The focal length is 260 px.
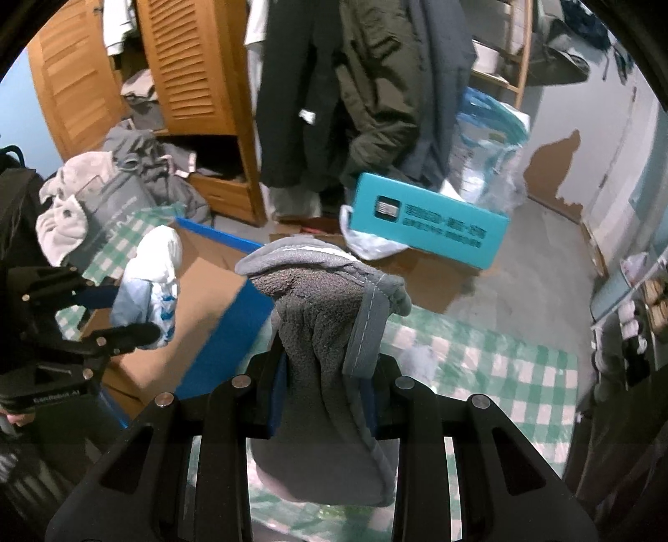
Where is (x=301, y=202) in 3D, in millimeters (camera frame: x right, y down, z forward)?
(-78, -240, 896)

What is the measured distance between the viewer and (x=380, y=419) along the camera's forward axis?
0.215 feet

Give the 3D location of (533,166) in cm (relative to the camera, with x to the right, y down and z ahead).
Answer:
(125.4, -62.0, 106.2)

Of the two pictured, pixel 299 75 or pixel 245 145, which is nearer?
pixel 299 75

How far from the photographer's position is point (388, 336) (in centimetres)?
38.1

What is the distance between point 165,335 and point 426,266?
58.2 cm

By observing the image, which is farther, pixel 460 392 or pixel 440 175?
pixel 440 175

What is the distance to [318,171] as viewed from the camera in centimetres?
60.7

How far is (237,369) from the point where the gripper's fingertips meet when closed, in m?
0.272

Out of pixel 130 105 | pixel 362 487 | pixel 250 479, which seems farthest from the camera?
pixel 130 105

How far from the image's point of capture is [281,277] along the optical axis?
96 mm

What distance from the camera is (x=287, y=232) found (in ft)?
2.979

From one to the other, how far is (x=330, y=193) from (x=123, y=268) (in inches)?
28.87

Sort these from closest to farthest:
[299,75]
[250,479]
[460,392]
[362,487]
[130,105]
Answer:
1. [362,487]
2. [250,479]
3. [460,392]
4. [299,75]
5. [130,105]

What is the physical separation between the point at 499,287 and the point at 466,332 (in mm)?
671

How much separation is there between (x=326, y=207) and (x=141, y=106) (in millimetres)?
1004

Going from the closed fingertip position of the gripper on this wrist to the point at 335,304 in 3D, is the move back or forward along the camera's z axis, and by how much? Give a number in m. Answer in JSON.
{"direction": "back", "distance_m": 0.041}

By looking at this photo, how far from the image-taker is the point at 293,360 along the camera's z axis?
9.6cm

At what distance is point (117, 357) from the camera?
343 mm

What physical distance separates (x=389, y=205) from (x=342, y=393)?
48.4 centimetres

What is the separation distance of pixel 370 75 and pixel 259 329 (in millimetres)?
589

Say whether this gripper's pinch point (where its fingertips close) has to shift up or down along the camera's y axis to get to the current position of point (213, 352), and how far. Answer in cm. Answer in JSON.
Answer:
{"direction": "down", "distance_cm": 6.3}

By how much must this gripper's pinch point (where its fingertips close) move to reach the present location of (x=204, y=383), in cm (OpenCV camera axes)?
(-14.8, 10.5, 14.4)

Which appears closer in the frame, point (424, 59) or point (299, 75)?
point (424, 59)

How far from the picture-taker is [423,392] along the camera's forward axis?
7.0cm

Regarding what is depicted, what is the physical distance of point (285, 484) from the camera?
85 millimetres

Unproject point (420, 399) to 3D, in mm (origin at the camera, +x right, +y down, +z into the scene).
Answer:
(29, 39, 67)
